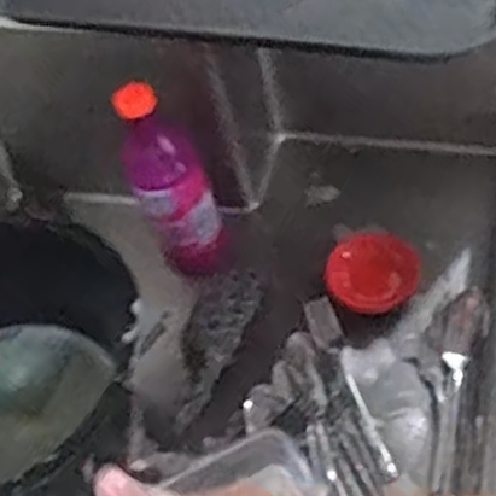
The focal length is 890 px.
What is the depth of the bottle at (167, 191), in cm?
81.5
